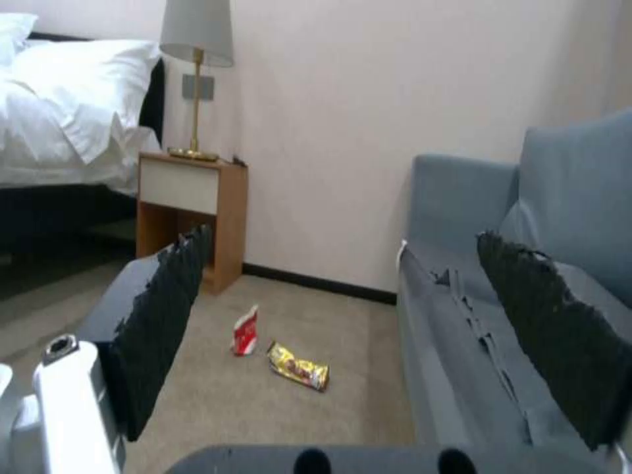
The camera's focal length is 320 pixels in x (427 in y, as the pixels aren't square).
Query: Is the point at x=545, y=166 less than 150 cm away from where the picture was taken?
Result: yep
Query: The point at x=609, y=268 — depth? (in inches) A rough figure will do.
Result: 34 in
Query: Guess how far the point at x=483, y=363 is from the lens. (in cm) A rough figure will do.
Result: 46 cm
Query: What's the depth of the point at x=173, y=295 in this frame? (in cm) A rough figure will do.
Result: 9 cm
